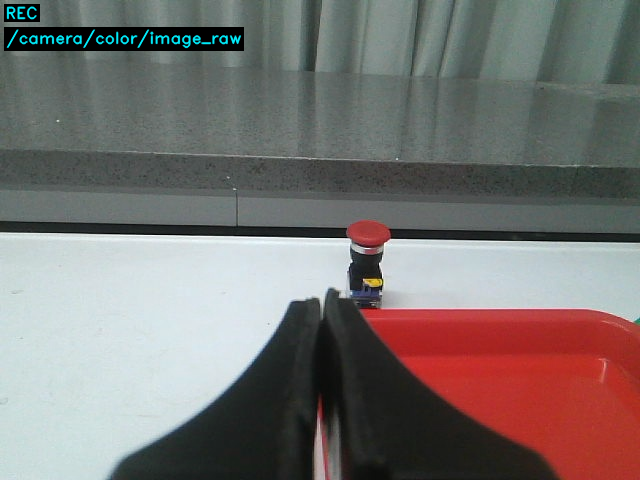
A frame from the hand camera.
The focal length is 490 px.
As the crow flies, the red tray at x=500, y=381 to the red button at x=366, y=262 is 138 mm.
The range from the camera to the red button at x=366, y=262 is 426 mm.
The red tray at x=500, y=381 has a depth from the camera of 372 mm.
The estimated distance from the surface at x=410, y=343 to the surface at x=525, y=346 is 94 mm.
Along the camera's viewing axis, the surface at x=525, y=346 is 396 mm out.
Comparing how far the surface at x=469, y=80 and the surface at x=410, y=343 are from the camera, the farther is the surface at x=469, y=80.
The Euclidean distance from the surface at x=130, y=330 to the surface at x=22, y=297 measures 116 mm.
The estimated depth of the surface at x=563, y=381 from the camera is 376 mm.
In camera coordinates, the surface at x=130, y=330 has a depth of 410 mm.
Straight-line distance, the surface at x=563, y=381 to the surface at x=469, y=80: 790 mm.
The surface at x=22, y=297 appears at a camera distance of 443 mm.
